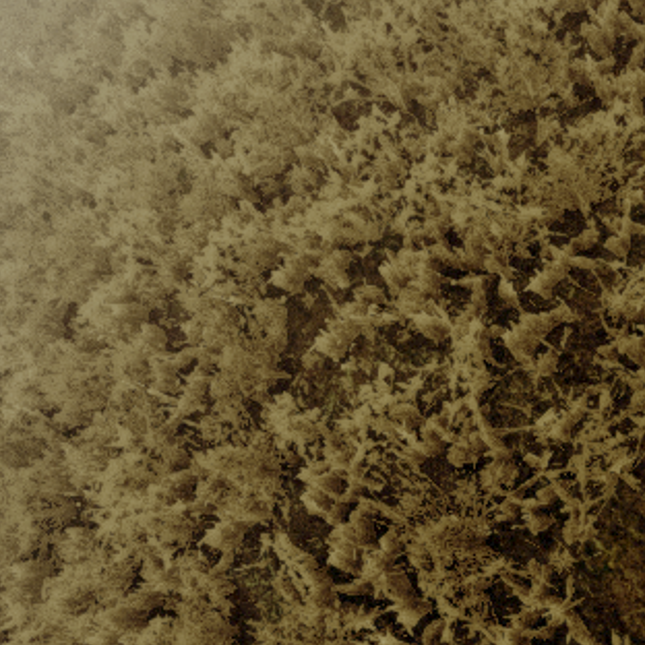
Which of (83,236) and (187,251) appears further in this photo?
(83,236)

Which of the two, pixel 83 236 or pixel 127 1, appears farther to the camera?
pixel 127 1

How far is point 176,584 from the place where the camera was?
4.49 meters

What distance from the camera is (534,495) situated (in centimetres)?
367

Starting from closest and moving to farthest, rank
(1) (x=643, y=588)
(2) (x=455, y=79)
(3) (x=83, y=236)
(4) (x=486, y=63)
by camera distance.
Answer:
(1) (x=643, y=588), (4) (x=486, y=63), (2) (x=455, y=79), (3) (x=83, y=236)

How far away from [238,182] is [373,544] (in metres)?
2.73

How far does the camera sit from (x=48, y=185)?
21.9ft

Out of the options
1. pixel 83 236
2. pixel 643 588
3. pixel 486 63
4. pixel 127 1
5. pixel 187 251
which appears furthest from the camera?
pixel 127 1

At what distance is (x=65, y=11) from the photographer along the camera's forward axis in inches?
279

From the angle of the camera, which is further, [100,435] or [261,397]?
[100,435]

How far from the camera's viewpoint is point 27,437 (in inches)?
203

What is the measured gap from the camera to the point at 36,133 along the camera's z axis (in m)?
6.54

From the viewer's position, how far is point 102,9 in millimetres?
7429

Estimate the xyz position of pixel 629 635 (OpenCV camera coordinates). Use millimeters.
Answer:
(1364, 1364, 3336)

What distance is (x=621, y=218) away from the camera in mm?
3783

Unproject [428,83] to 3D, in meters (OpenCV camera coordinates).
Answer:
(0.74, -1.69, 4.49)

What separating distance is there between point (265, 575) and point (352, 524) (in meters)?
0.87

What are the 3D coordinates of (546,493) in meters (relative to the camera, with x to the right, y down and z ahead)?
(1.07, 0.78, 3.44)

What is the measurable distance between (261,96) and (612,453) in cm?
317

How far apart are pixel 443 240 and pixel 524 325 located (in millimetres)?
843

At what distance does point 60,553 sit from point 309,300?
2632 mm

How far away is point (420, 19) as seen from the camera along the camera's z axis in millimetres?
4300

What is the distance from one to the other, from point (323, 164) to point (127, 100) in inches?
93.0
